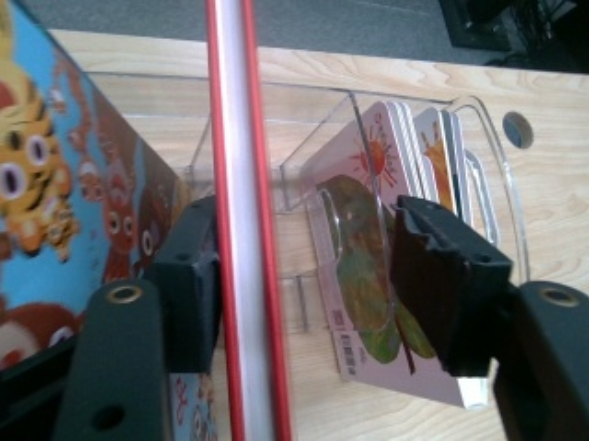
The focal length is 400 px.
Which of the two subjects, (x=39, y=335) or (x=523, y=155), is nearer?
(x=39, y=335)

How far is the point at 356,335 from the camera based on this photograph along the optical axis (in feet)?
0.98

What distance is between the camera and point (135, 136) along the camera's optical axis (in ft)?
0.60

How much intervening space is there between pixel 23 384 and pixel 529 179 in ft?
1.75

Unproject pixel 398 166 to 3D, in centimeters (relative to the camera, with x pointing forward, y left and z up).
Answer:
(22.3, -5.7, 3.0)

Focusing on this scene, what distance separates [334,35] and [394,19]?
0.28 metres

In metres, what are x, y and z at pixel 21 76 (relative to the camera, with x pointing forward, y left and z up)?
(0.100, 0.072, 0.038)

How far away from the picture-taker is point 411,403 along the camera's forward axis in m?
0.35

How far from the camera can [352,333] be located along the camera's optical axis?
30.2cm

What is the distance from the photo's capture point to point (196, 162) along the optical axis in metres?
0.32

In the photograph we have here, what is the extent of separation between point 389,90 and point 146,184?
0.32m

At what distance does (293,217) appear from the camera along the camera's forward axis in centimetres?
35.0

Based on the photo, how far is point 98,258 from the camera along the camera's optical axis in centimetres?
13.1

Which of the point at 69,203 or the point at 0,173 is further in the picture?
the point at 69,203

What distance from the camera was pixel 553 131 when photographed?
0.52 meters

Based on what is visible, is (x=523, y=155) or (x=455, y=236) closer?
(x=455, y=236)

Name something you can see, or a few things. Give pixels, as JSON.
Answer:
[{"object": "clear rack", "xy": [358, 101]}]
